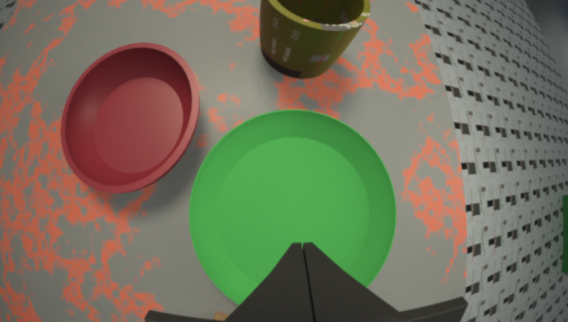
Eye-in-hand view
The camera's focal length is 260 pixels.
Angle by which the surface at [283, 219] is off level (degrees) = 0
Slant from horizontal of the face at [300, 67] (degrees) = 85
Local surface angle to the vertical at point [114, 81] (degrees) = 38
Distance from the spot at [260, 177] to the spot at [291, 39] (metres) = 0.101
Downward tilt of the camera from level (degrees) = 76
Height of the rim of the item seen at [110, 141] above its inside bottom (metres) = 0.027
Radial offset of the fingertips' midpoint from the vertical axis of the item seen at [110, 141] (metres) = 0.152
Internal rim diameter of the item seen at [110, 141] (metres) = 0.107
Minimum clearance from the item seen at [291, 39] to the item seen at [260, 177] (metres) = 0.034
